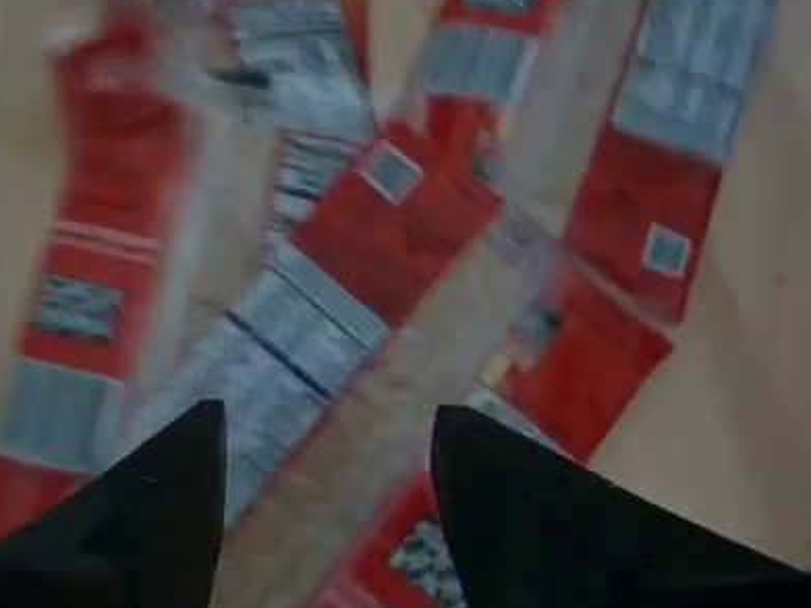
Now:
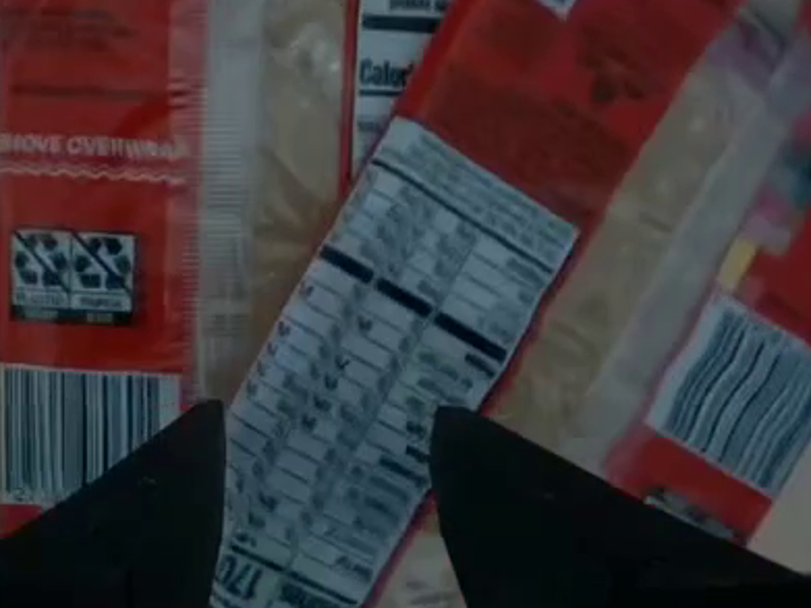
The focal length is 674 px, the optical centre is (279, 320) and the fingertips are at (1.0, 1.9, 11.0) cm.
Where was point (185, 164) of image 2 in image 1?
[158, 254]
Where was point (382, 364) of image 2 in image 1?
[251, 387]
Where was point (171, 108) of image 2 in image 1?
[156, 220]
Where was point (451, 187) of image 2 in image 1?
[311, 288]
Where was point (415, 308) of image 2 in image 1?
[278, 356]
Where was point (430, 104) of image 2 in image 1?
[308, 239]
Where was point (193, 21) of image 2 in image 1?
[181, 174]
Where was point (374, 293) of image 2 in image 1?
[253, 342]
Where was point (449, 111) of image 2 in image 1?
[318, 244]
